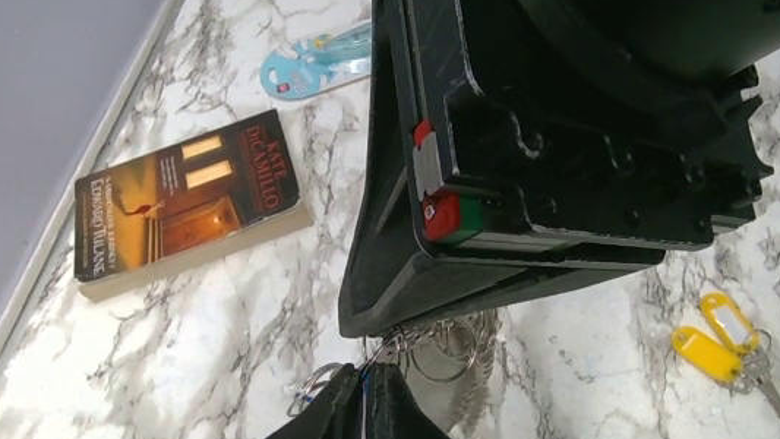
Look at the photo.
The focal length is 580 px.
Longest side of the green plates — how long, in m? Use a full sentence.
I can't tell, because I don't see any green plates.
